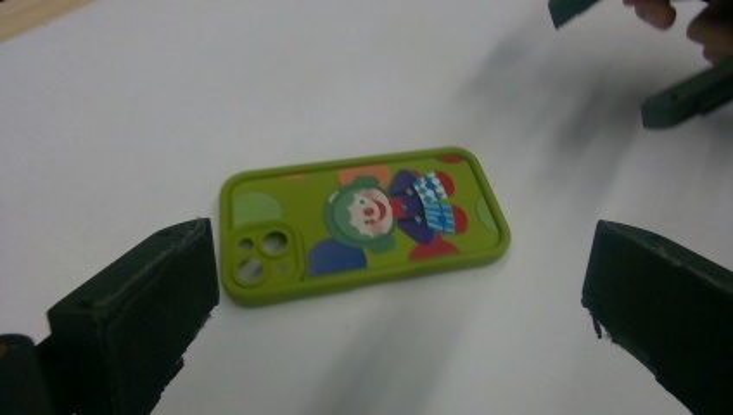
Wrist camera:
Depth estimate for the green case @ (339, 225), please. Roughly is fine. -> Approximately 20 cm
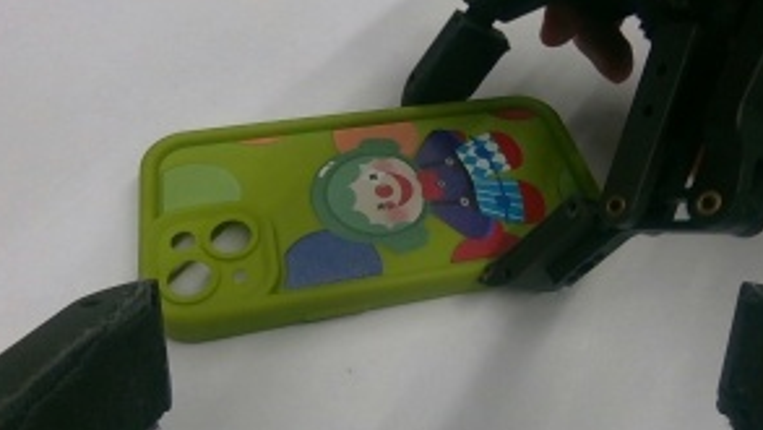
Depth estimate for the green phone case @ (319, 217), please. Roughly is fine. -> Approximately 18 cm
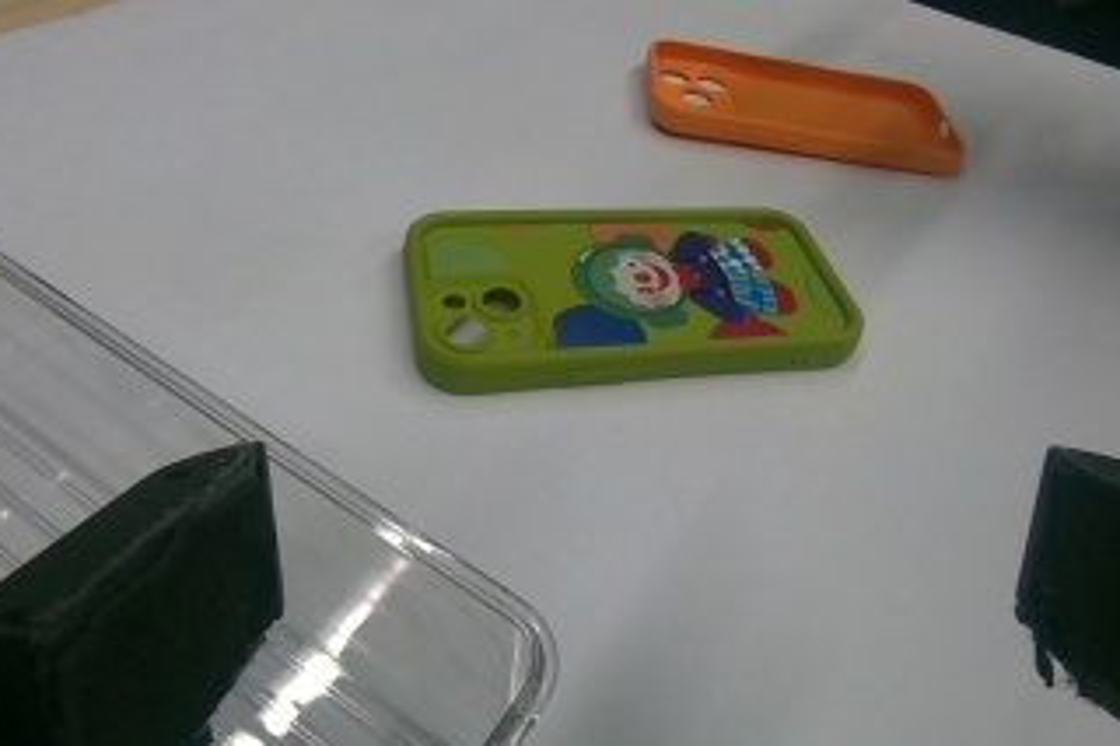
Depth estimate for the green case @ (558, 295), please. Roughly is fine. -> Approximately 25 cm
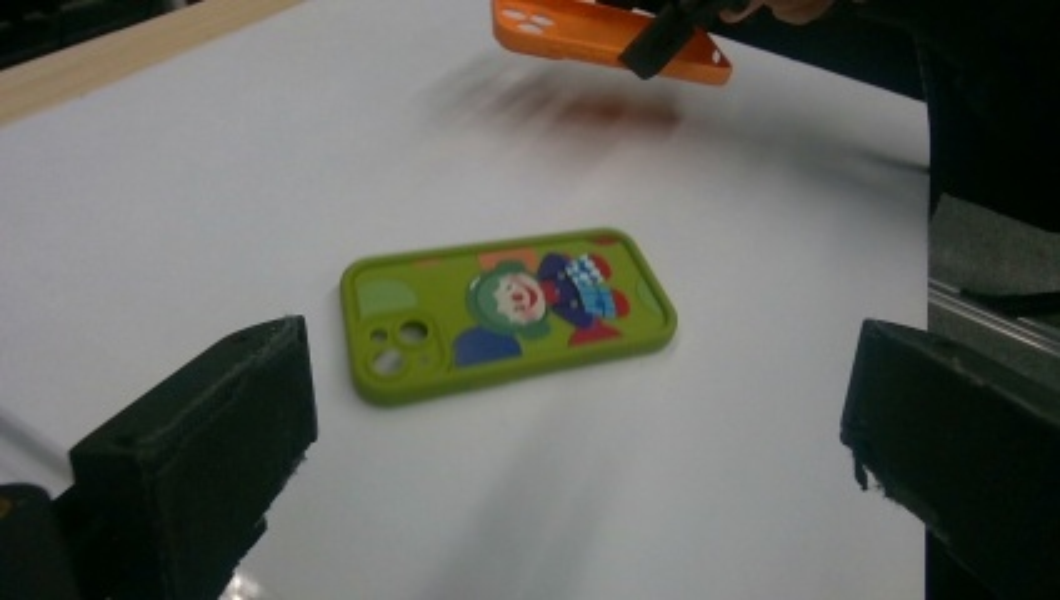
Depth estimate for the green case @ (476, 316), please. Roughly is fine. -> Approximately 25 cm
